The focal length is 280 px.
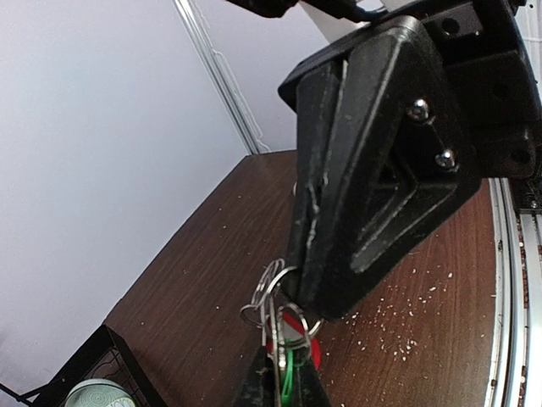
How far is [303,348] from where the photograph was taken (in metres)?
0.083

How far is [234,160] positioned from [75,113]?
51.2 centimetres

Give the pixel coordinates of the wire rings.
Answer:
[269,292]

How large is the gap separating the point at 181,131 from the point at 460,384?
79.7 centimetres

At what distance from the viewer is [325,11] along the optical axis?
82 millimetres

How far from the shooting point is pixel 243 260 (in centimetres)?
53.1

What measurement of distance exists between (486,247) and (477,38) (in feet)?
1.245

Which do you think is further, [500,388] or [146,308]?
[146,308]

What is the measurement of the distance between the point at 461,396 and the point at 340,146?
311mm

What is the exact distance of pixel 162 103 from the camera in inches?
26.57

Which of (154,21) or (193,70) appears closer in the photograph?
(154,21)

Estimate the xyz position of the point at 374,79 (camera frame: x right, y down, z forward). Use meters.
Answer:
(0.024, -0.034, 0.065)

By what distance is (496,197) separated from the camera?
1.289 ft

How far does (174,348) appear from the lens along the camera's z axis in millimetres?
419

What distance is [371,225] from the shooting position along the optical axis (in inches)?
3.32

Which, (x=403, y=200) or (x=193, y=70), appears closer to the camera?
(x=403, y=200)

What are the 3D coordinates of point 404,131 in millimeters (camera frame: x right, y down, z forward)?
(39, -25, 80)

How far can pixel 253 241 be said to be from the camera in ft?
1.847
